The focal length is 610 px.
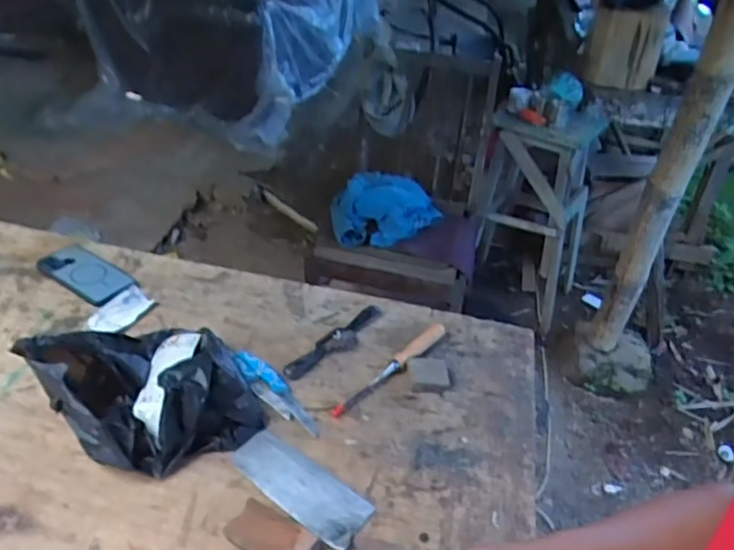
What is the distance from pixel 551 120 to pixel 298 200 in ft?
4.33

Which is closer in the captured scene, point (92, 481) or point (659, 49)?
point (92, 481)

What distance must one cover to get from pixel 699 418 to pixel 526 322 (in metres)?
0.68

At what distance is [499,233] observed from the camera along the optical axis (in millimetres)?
2783

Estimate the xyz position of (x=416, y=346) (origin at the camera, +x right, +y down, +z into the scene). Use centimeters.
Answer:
(7.7, 11.1, 94.9)

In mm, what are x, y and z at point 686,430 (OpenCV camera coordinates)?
(1059, 516, 1989)

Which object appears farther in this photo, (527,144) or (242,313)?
(527,144)

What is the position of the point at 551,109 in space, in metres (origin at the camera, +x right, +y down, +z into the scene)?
(0.629, -0.565, 2.064)

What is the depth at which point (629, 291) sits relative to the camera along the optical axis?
6.218 feet

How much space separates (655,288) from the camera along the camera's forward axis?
249.6 cm

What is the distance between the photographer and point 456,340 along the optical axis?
1.00 meters

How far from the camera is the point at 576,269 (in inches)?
100.02

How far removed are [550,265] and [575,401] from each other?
0.48 meters

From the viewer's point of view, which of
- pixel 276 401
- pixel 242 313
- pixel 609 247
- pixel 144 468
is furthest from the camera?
pixel 609 247

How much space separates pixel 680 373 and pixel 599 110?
100.7 centimetres

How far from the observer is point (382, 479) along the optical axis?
778 millimetres

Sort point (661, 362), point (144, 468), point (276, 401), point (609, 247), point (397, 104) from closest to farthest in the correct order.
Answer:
point (144, 468) < point (276, 401) < point (397, 104) < point (661, 362) < point (609, 247)

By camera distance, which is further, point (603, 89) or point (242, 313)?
point (603, 89)

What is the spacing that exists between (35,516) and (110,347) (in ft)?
0.70

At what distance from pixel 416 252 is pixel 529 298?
81.0cm

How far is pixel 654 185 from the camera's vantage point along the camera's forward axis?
5.443 feet

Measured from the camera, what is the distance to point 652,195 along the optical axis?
65.64 inches

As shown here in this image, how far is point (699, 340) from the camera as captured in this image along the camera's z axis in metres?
2.34
